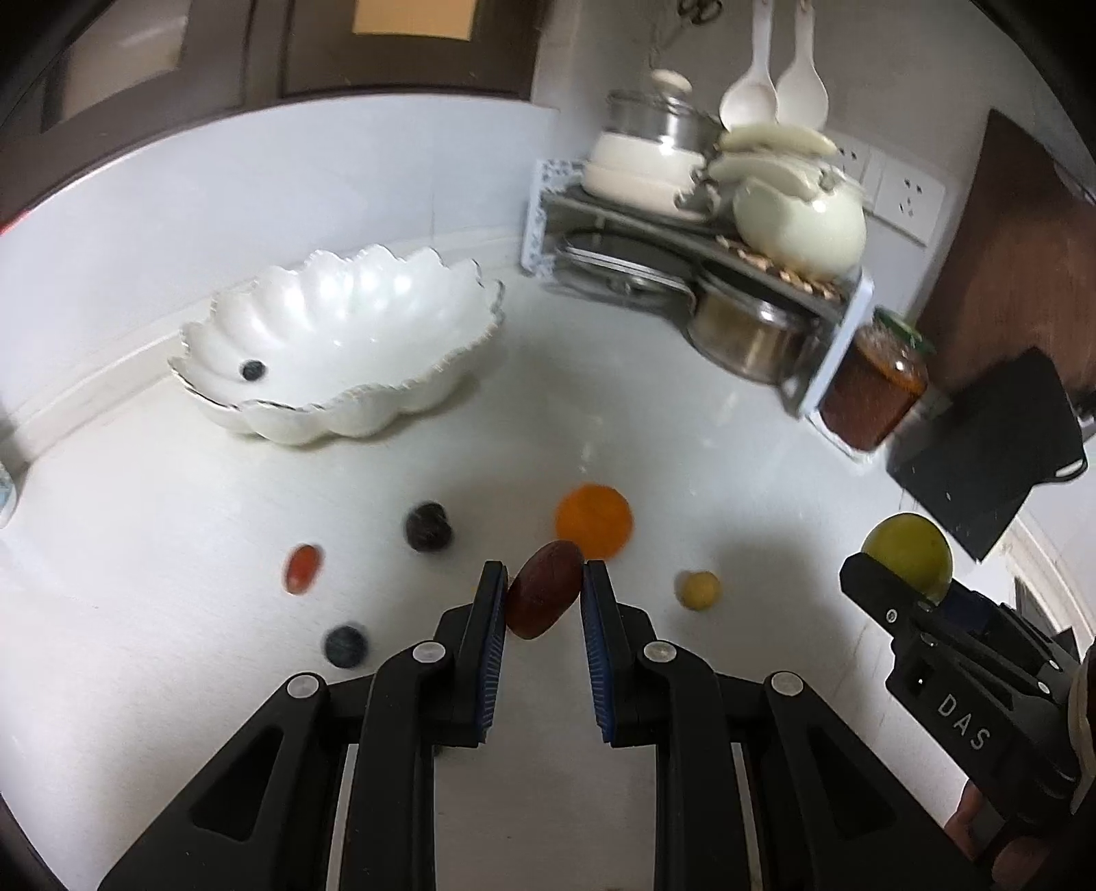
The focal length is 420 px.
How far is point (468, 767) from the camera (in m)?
0.151
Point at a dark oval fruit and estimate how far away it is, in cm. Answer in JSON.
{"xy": [546, 586], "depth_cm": 11.1}
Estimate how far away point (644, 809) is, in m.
0.142
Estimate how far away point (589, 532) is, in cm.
22.2
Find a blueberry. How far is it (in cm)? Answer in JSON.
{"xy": [428, 530], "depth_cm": 21.9}
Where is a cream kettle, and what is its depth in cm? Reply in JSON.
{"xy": [796, 208], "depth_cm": 29.3}
